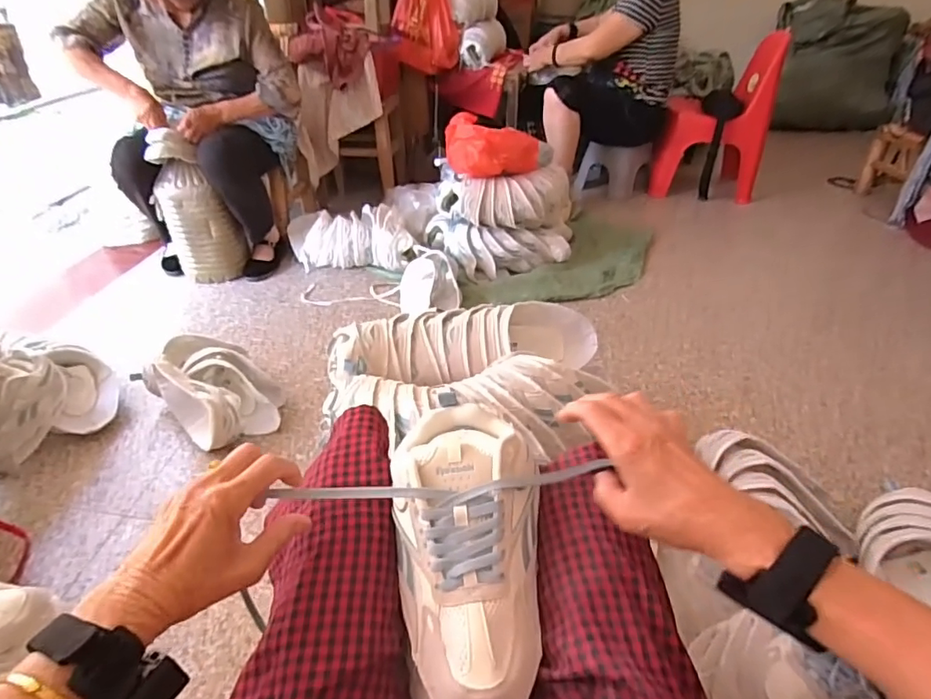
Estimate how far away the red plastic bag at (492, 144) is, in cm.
148.0
